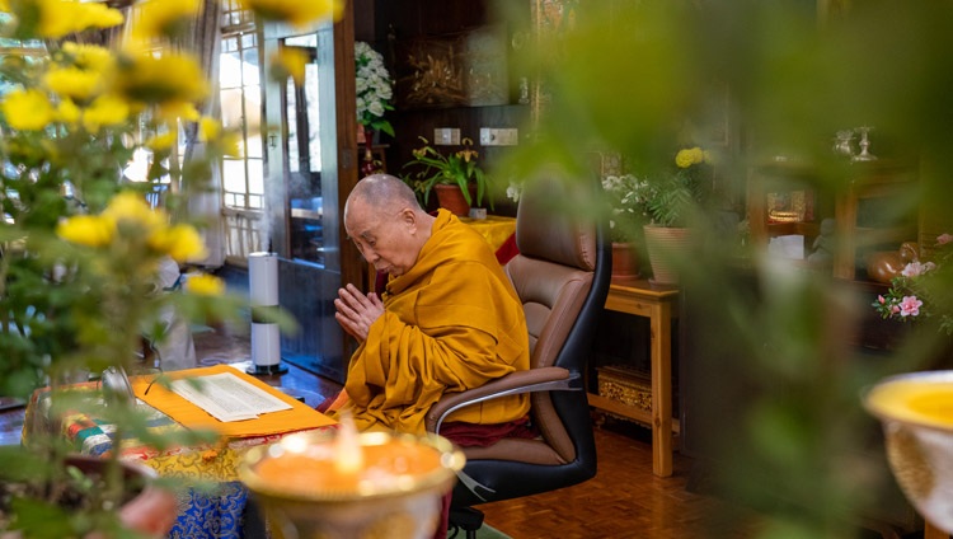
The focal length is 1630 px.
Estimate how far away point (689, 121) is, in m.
1.547
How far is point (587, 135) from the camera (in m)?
1.543
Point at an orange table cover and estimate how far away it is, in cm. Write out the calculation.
Pixel: (228, 429)
Opposite edges: (134, 388), (334, 423)
Span in pixels = sqrt((334 - 134)^2 + (423 - 388)^2) = 203 px
Real span: about 45.7 cm
Depth = focal length * real span / span in pixels = 1630 * 45.7 / 203 = 367.0 cm
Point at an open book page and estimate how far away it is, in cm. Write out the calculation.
Pixel: (228, 397)
Opposite edges: (172, 385), (289, 408)
Span in pixels = sqrt((289 - 172)^2 + (408 - 385)^2) = 119 px
Real span: about 27.7 cm
Depth = focal length * real span / span in pixels = 1630 * 27.7 / 119 = 379.4 cm
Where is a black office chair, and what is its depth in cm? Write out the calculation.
Pixel: (557, 356)
Opposite edges: (470, 537), (580, 183)
Span in pixels = sqrt((580 - 470)^2 + (537 - 183)^2) = 371 px
Real span: about 86.2 cm
Depth = focal length * real span / span in pixels = 1630 * 86.2 / 371 = 378.7 cm
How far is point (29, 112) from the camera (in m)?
1.892
